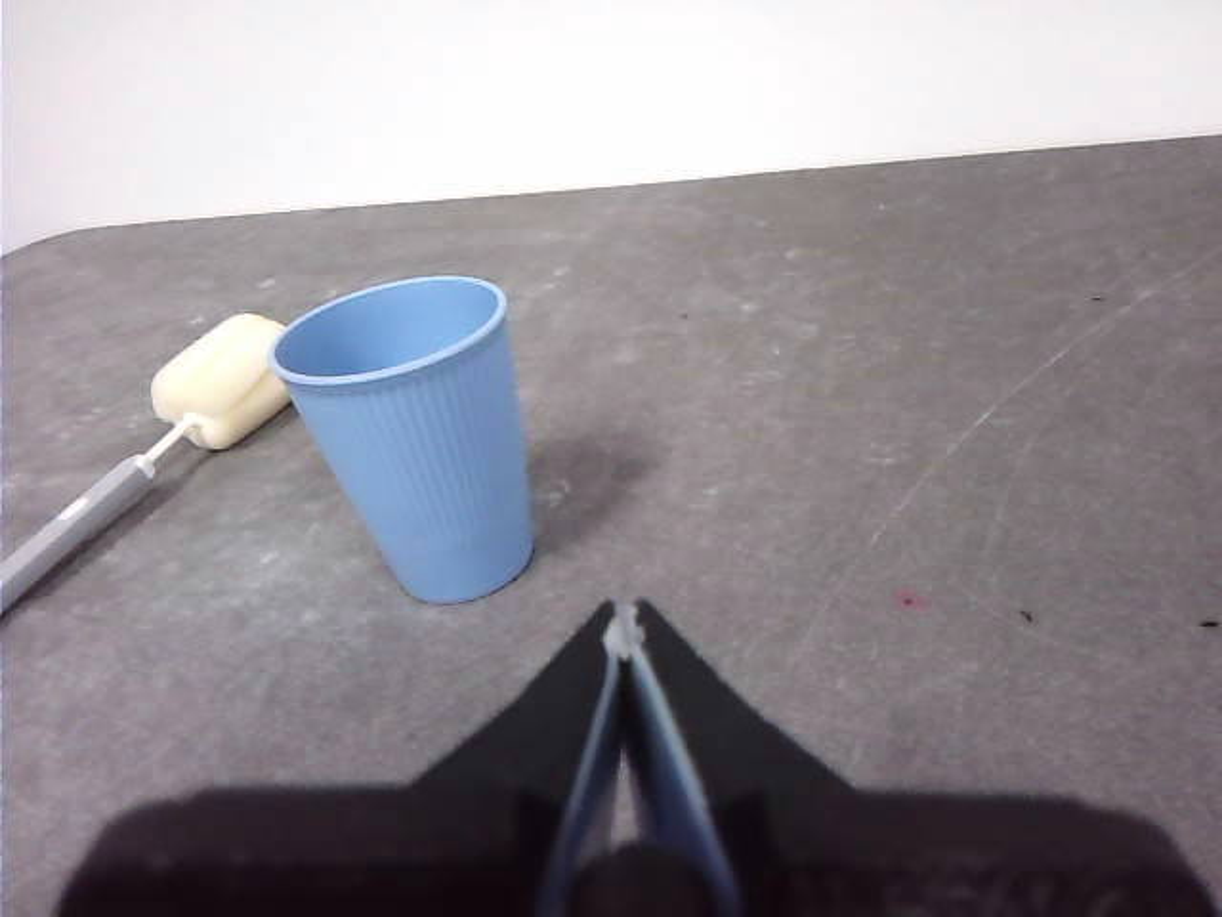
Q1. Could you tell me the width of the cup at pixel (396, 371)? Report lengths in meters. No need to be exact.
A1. Looks like 0.07 m.

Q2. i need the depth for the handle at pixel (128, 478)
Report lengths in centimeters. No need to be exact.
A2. The depth is 42 cm.

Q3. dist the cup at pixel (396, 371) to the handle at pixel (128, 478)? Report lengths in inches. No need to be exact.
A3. Estimated: 9 in.

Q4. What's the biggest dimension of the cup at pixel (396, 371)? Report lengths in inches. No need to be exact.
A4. Approximately 5 in.

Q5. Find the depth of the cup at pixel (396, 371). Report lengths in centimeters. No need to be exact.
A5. The cup at pixel (396, 371) sits about 25 cm away.

